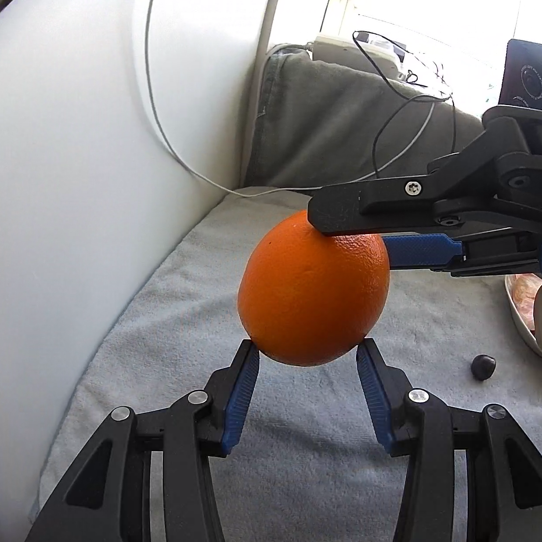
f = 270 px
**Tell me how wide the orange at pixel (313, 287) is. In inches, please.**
2.2

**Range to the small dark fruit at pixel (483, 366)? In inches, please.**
7.7

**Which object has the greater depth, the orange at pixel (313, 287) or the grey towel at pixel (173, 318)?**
grey towel

